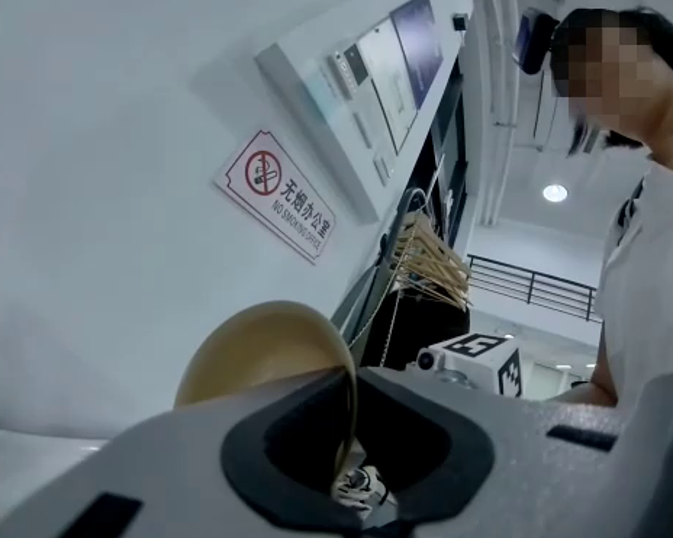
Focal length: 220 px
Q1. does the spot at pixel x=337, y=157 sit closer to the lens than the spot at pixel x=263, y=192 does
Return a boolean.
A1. false

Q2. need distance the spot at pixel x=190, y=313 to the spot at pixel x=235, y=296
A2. around 7.3 centimeters

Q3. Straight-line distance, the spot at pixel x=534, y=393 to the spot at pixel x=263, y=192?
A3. around 690.3 centimeters

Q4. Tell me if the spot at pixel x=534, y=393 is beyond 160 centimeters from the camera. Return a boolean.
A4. true

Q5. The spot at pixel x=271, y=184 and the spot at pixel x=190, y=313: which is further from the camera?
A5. the spot at pixel x=271, y=184

